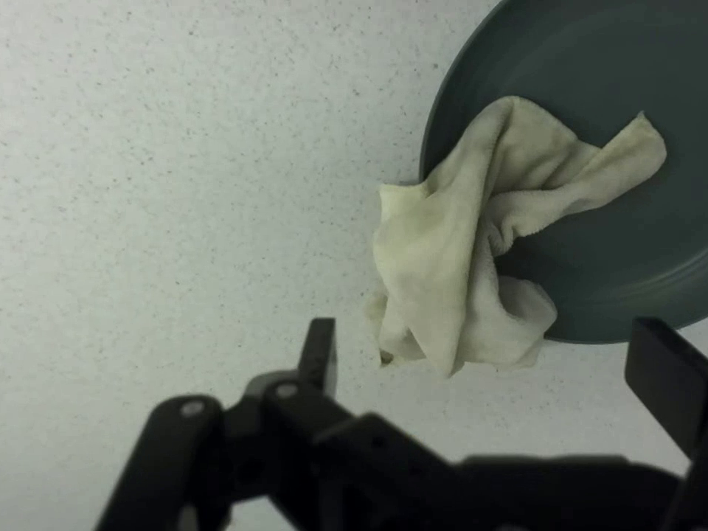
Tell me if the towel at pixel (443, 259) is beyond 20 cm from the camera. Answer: Yes
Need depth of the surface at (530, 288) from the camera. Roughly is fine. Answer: Approx. 33 cm
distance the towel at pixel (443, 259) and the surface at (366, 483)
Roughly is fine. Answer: Approx. 21 cm
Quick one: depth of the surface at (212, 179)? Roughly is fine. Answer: Approx. 36 cm
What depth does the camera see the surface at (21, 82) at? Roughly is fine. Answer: Approx. 33 cm
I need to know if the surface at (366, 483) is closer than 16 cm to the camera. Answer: Yes
